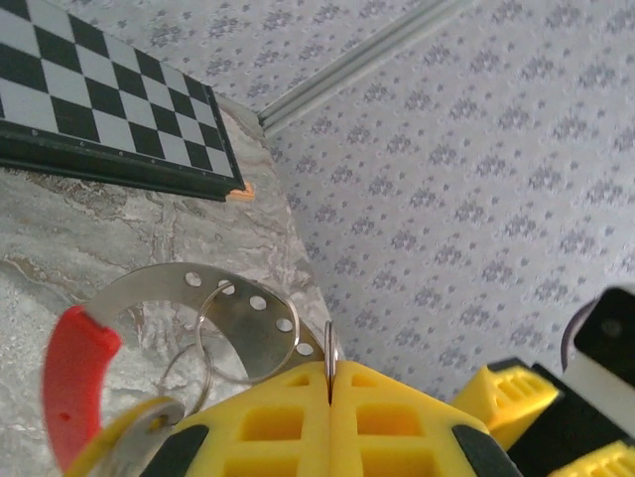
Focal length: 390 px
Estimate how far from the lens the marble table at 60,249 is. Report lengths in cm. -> ~34.2 centimetres
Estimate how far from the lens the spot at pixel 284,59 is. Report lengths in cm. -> ~71.7 centimetres
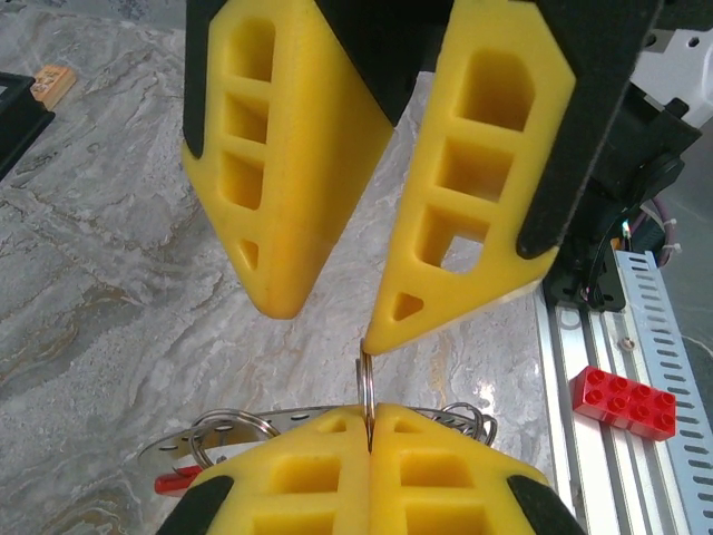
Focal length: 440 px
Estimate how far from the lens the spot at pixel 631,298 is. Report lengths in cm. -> ~39.5 centimetres
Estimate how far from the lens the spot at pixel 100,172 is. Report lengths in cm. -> ~41.7 centimetres
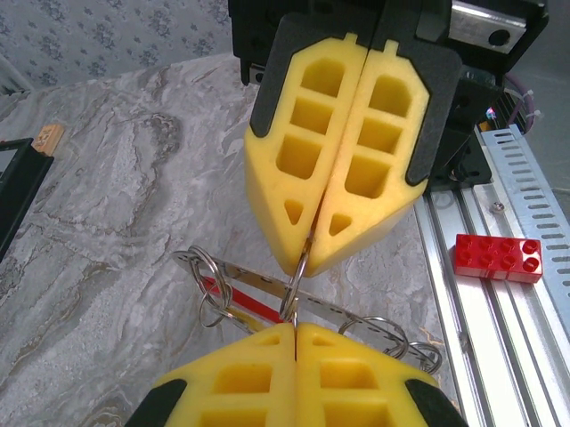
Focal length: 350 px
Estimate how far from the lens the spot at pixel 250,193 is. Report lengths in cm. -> ~10.4 centimetres
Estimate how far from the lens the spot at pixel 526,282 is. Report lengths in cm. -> ~29.4 centimetres
